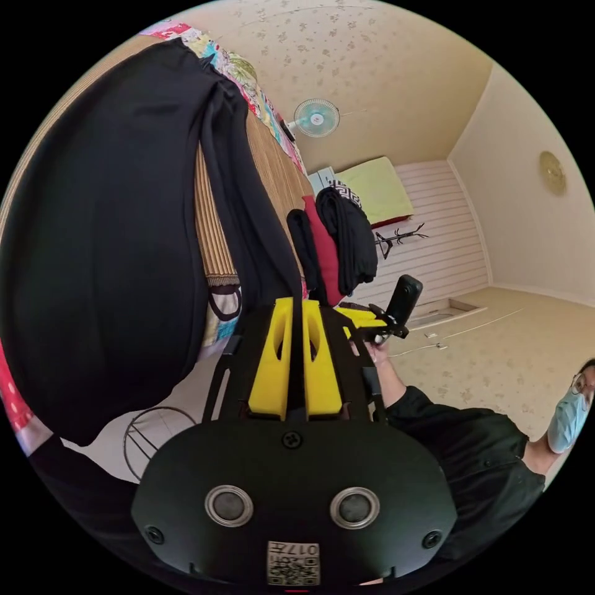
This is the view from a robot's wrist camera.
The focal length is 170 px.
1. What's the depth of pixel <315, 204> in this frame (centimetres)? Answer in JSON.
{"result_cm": 54.0}
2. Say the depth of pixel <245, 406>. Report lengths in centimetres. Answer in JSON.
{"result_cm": 6.2}
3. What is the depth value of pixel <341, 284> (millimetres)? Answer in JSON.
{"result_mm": 612}
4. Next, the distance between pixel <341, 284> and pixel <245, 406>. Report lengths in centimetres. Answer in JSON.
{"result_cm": 58.3}
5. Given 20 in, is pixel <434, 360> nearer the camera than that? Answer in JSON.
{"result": false}
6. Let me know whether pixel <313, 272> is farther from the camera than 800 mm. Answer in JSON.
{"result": false}
